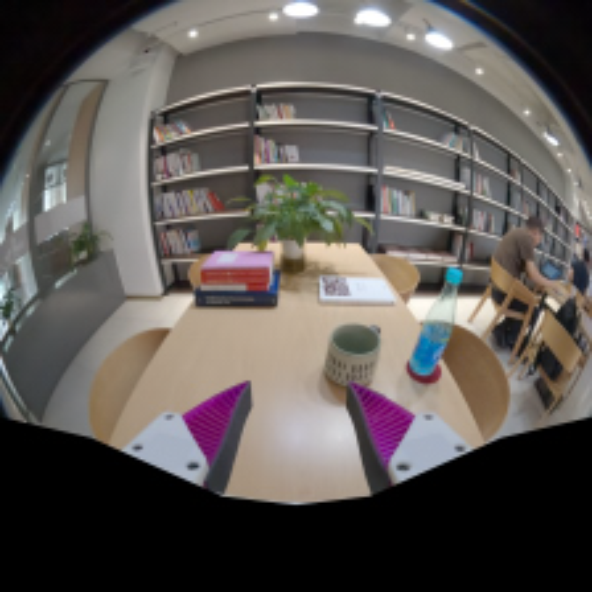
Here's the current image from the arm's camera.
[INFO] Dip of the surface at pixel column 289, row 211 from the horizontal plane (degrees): 25
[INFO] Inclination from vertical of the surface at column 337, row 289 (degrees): 88
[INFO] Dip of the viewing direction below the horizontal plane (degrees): 28
